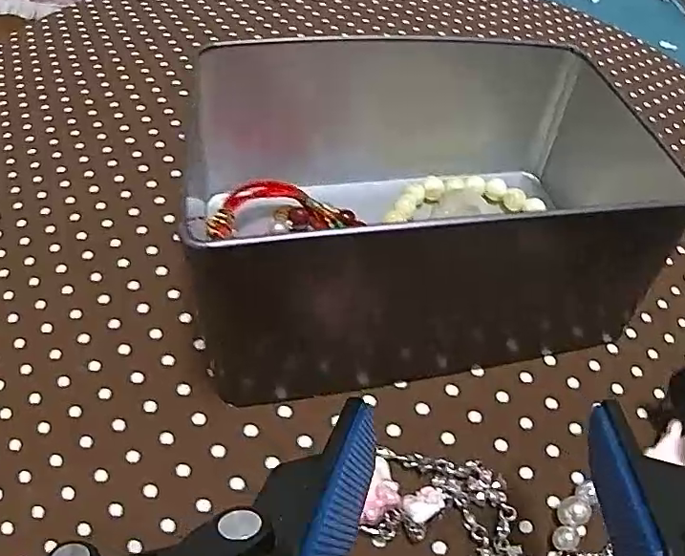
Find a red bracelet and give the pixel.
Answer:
(262,211)

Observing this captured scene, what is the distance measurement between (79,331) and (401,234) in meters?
0.12

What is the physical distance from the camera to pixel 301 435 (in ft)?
0.56

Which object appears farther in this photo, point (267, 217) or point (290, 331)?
point (267, 217)

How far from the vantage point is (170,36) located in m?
0.33

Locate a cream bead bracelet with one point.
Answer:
[472,199]

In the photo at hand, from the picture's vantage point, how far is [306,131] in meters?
0.21

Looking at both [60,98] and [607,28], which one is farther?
[607,28]

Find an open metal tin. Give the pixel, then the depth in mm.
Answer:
(443, 283), 147 mm

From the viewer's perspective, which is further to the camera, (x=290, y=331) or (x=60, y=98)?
(x=60, y=98)

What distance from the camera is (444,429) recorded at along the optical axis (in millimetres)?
171

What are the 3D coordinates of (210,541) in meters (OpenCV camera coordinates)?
(-0.020, 0.036, 0.076)

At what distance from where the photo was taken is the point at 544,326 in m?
0.17

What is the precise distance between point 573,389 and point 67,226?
0.20 m

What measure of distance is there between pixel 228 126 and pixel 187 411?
9.8cm

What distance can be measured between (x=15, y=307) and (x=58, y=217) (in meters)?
0.05

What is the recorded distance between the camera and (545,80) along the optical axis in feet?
0.69

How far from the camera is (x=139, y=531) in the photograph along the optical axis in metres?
0.15

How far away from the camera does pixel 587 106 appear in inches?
7.86

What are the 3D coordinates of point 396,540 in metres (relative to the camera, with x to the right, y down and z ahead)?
(0.012, 0.071, 0.149)
